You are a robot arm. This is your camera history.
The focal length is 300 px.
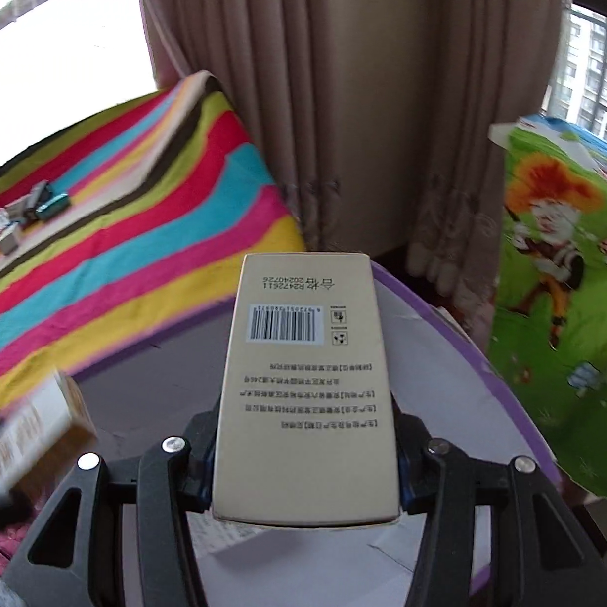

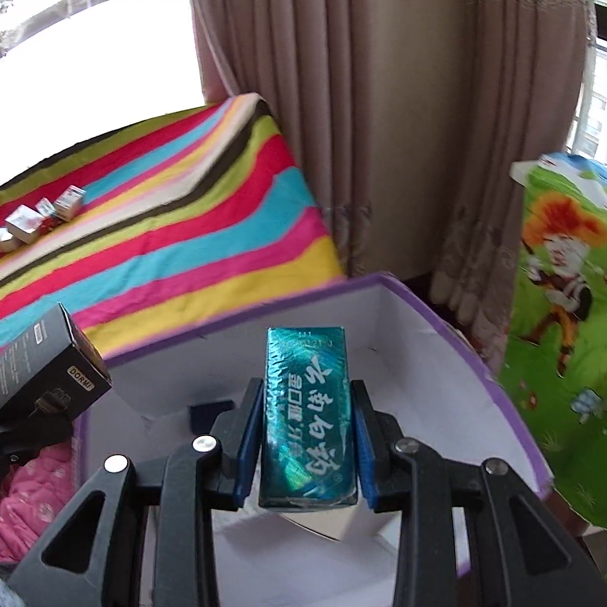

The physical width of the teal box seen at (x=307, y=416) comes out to 3 centimetres.
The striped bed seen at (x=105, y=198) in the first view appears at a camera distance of 37 centimetres.
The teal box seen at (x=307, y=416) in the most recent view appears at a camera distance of 10 centimetres.
